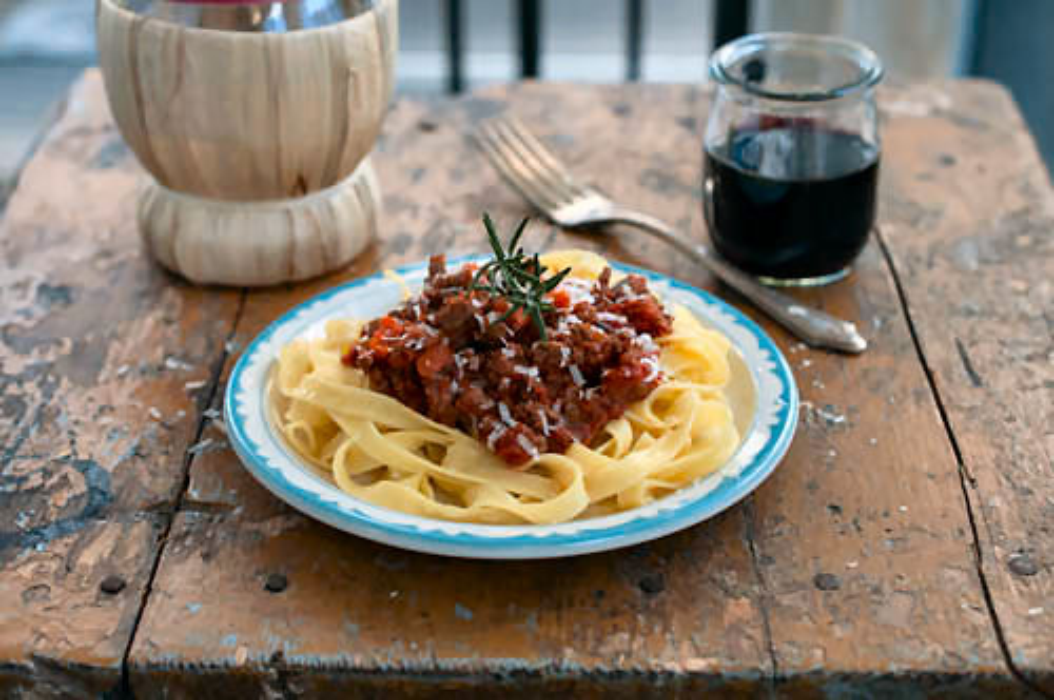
1. Estimate the camera's range to the drinking glass. Tell me briefly.
789 mm or so.
2. Estimate the camera's range to the meat sauce. Tell me briefly.
653 mm or so.
3. Estimate the camera's range to the white plate @ [414, 532]. Tell me briefly.
602 mm or so.
4. Estimate the camera's range to the rosemary sprig. Tell me briefly.
674 mm or so.
5. Estimate the camera's range to the plate of pasta @ [511, 407]. Tell me briefly.
650 mm or so.
6. Estimate the camera's range to the point at [565, 209]. Tell me briefly.
871 mm or so.
7. Nearer to camera: the point at [1017, 460], or the point at [557, 188]? Answer in a sentence.
The point at [1017, 460] is nearer the lens.
8. Depth reading at the point at [1, 536]? Tell me briefly.
652 mm from the camera.
